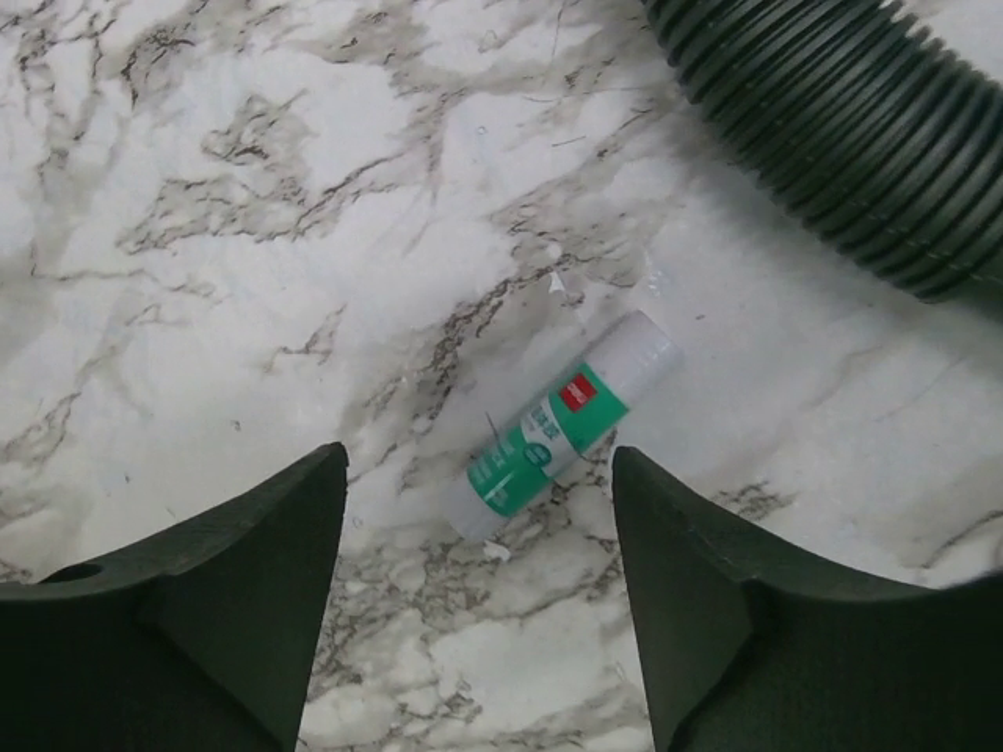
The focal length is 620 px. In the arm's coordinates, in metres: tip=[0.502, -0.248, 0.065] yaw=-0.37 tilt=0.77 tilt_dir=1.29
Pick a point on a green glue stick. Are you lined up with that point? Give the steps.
Green glue stick: pixel (632, 356)
Where the gripper would land if lowered straight down: (493, 435)
Error right in the image ≈ 0.039 m
Error up in the image ≈ 0.024 m
Image right, in the arm's axes = (cos(yaw), sin(yaw)) = (cos(-0.37), sin(-0.37)) = (0.932, -0.362)
Image up, in the arm's axes = (-sin(yaw), cos(yaw)) = (0.362, 0.932)
Move = error right × image right + error up × image up = 0.039 × (0.932, -0.362) + 0.024 × (0.362, 0.932) = (0.045, 0.008) m
Target = tip + move = (0.502, -0.248) + (0.045, 0.008) = (0.547, -0.240) m
Length of the move = √(0.045² + 0.008²) = 0.046 m
Lined up (within 0.02 m)? 0.046 ≥ 0.02, so no
